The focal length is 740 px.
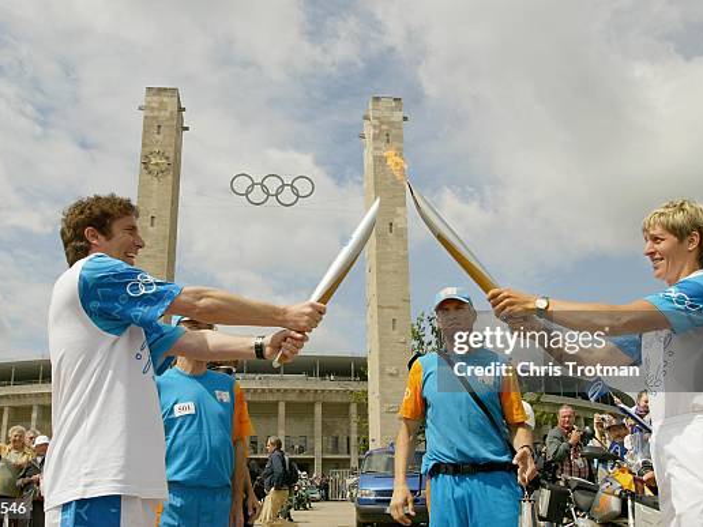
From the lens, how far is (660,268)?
3240mm

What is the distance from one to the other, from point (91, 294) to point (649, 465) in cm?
518

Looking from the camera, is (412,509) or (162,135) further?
(162,135)

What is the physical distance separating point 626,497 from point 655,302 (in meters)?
4.41

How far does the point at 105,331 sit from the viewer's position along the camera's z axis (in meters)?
2.95

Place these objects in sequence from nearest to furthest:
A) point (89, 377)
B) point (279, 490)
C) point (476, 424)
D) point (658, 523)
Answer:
point (89, 377) → point (476, 424) → point (658, 523) → point (279, 490)

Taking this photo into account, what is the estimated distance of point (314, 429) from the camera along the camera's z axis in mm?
61490

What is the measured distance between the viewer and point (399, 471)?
191 inches

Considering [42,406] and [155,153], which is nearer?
[155,153]

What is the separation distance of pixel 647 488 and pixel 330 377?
59789 mm

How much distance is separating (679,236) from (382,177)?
3552cm

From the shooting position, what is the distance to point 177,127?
41460 mm

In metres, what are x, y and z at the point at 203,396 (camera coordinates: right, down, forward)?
(-1.01, 0.91, 5.08)

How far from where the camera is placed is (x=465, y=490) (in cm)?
438

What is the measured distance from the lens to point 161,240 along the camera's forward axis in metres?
39.4

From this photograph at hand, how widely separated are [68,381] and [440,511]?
249 cm

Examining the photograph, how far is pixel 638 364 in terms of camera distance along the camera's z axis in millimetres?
3418

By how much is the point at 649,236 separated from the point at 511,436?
185 centimetres

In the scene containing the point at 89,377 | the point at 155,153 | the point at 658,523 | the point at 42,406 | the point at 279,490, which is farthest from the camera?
the point at 42,406

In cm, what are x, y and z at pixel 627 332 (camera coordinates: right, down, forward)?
(112, 28, 299)

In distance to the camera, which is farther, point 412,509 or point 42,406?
point 42,406

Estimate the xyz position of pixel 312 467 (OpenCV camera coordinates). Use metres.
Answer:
(-3.17, 16.71, 60.68)

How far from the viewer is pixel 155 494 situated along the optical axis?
2.83 m
